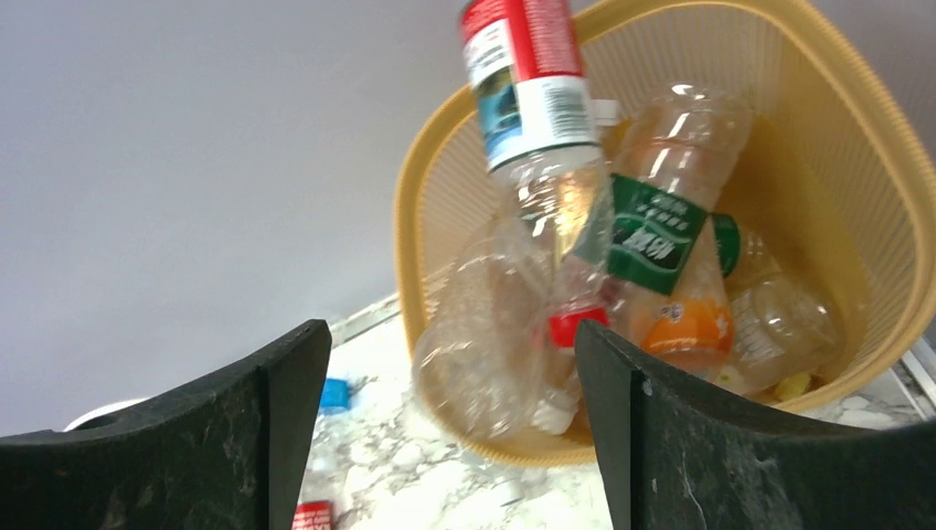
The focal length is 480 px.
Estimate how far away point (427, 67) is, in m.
0.40
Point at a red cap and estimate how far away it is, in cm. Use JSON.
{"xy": [563, 320], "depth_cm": 25.3}
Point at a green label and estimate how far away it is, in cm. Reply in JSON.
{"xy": [658, 220], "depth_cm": 26.3}
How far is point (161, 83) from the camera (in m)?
0.36
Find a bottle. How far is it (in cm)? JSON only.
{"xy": [683, 142], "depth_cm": 26.9}
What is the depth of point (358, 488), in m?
0.63
